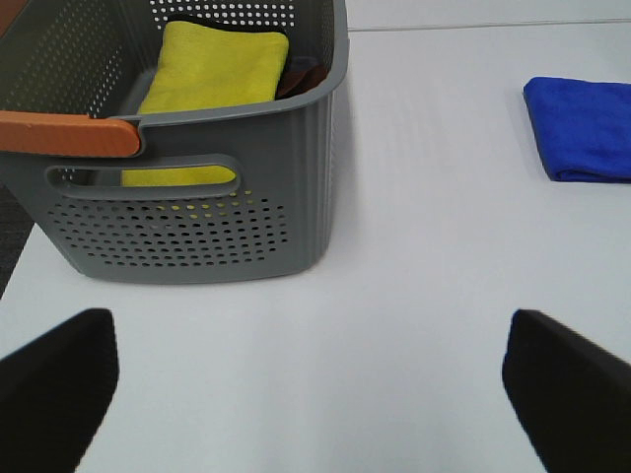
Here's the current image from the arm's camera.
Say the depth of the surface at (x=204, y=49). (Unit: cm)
50.6
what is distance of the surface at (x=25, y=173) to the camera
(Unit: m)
0.283
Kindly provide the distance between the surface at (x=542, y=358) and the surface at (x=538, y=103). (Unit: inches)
17.1
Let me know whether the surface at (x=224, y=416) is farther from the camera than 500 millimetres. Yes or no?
no
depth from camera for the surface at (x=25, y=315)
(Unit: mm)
378
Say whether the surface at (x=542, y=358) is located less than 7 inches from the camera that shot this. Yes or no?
yes
